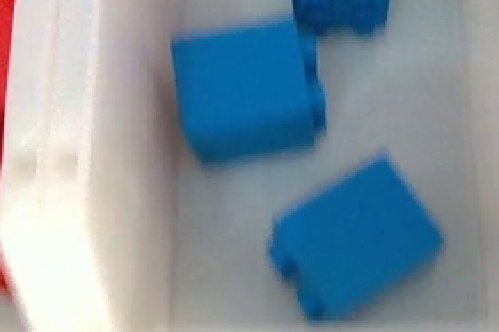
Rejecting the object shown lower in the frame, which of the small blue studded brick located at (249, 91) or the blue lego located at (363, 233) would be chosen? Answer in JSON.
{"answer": "the small blue studded brick"}
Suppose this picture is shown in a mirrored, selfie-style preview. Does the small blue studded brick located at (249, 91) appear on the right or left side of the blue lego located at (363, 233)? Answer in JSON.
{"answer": "right"}
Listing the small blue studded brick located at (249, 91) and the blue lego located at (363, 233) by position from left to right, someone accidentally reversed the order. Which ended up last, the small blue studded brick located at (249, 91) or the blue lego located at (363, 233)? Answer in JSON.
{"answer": "the small blue studded brick"}
